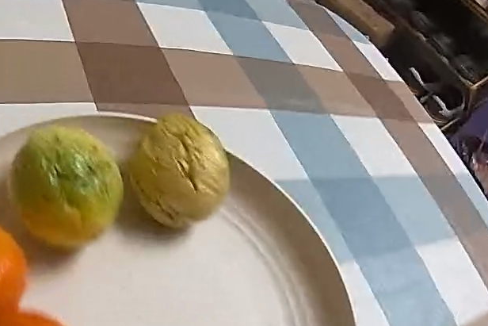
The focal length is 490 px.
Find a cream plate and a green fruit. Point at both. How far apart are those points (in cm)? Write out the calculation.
Cream plate: at (253, 267), depth ≈ 28.3 cm
Green fruit: at (64, 178), depth ≈ 20.6 cm
Offset in the image plane ≈ 10.1 cm
Depth offset = 28.3 − 20.6 = 7.7 cm
Total distance = √(offset in the image plane² + depth offset²) = √(10.1² + 7.7²) = 12.7 cm
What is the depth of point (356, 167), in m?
0.40
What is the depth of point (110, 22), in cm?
39.2
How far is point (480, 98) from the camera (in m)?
1.58
